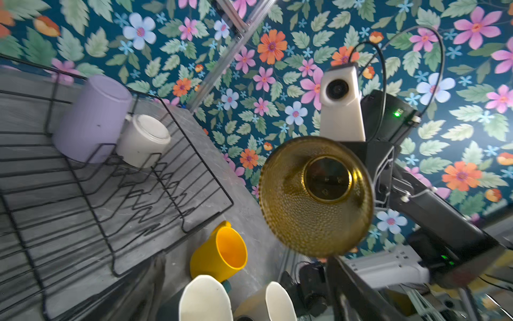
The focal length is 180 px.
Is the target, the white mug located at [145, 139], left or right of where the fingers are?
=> left
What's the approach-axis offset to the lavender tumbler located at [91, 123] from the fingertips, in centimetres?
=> 22.4
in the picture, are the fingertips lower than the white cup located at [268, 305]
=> no
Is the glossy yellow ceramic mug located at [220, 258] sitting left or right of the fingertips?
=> left
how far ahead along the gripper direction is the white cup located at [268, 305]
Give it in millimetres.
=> 117
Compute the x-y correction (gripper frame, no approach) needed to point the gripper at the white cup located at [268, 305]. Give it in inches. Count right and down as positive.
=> [1.7, 10.7]
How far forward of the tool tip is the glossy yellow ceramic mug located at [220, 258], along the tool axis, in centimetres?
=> 15.1
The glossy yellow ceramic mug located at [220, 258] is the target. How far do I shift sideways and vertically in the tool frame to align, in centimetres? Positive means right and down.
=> [-4.3, 19.4]
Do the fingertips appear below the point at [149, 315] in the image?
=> no
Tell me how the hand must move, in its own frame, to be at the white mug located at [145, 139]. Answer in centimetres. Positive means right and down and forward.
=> [-19.7, 3.4, 28.0]
